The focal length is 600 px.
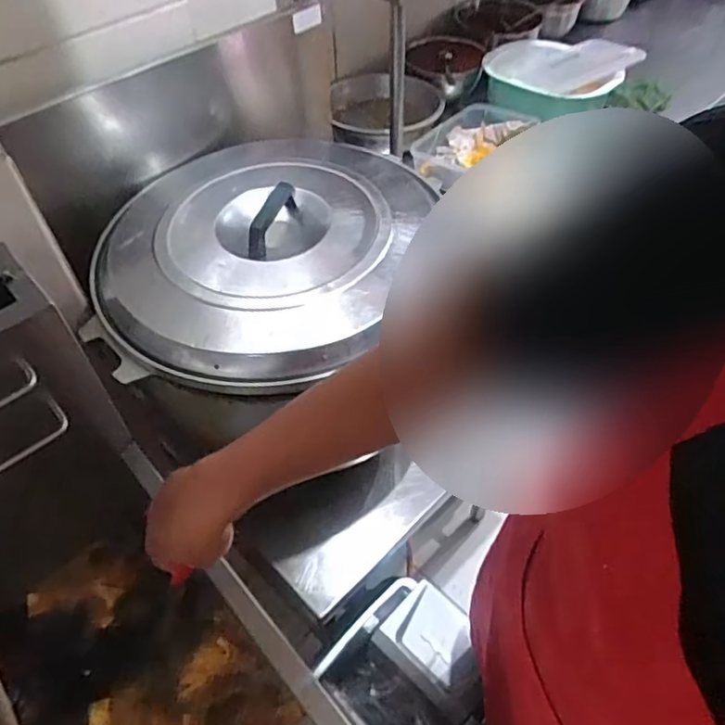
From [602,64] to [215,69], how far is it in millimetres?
777

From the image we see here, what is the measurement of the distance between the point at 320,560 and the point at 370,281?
0.50 meters

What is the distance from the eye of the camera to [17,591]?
0.82 meters

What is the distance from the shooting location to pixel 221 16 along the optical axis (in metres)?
1.12

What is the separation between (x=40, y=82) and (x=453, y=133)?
755 mm

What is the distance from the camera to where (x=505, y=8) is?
1443mm

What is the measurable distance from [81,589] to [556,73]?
1287 mm

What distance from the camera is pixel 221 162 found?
937 millimetres

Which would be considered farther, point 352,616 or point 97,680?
point 352,616

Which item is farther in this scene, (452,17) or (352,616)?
(452,17)

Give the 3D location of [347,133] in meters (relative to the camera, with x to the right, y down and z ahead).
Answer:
(-0.030, -0.452, 1.173)

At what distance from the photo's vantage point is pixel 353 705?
99.3 cm

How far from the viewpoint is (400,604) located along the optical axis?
40.17 inches

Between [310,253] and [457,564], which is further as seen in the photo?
[457,564]

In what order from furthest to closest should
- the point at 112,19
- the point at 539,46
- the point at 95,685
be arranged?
the point at 539,46, the point at 112,19, the point at 95,685

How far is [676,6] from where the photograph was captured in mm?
1796

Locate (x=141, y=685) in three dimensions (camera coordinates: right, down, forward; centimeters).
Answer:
(-27.9, 40.8, 75.2)

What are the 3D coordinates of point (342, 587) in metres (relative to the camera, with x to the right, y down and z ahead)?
(-0.033, 0.372, 0.986)

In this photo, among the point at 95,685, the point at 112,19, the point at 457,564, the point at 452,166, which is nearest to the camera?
the point at 95,685

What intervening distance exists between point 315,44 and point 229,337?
732 millimetres

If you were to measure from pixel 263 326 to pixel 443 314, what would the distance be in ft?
1.10

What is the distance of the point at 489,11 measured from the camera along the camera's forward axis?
1.41 metres

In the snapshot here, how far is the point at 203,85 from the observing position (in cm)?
107.8
